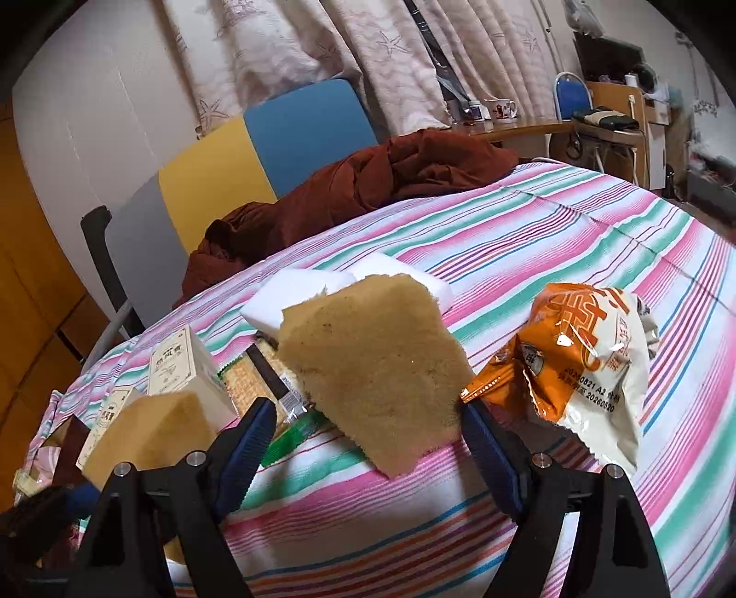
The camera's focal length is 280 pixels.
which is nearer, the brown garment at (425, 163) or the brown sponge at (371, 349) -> I'd say the brown sponge.
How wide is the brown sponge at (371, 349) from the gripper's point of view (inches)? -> It measures about 2.1in.
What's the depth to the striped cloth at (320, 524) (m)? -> 0.111m from the camera.
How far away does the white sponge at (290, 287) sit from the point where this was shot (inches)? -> 8.6in.
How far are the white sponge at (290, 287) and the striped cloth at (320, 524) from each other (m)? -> My estimate is 0.170m.
